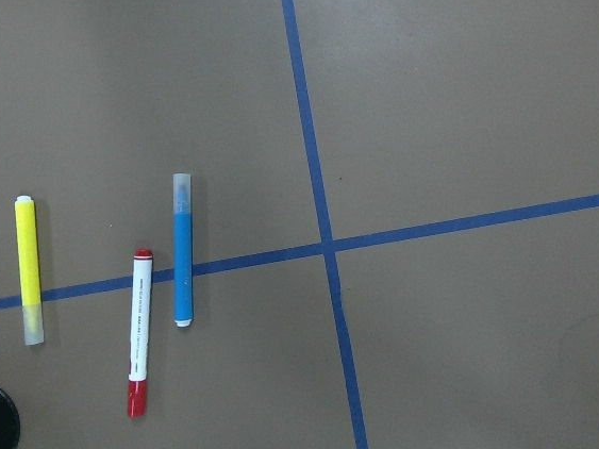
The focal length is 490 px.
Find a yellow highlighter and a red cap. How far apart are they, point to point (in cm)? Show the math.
Yellow highlighter: pixel (25, 206), depth ~ 44.2 cm
Red cap: pixel (137, 387), depth ~ 42.4 cm
Offset across the image ~ 18.9 cm
Depth offset = 44.2 - 42.4 = 1.8 cm
Straight-line distance = sqrt(offset across the image**2 + depth offset**2) = sqrt(18.9**2 + 1.8**2) = 19.0 cm
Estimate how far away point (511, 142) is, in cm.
41.4
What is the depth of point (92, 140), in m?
0.449
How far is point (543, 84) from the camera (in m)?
0.413
